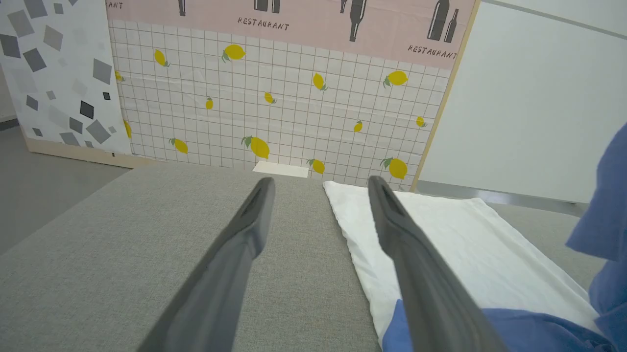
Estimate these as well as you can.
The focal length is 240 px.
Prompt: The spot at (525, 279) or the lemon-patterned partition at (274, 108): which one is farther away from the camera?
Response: The lemon-patterned partition at (274, 108).

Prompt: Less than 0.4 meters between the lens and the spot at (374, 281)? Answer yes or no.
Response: Yes.

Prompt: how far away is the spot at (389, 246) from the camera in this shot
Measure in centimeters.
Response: Approximately 7.9 centimeters.

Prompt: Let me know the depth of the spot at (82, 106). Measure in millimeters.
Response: Approximately 983 millimeters.

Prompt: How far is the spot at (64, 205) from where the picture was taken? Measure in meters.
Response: Approximately 0.862 meters.

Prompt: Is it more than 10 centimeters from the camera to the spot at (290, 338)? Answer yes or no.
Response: Yes.

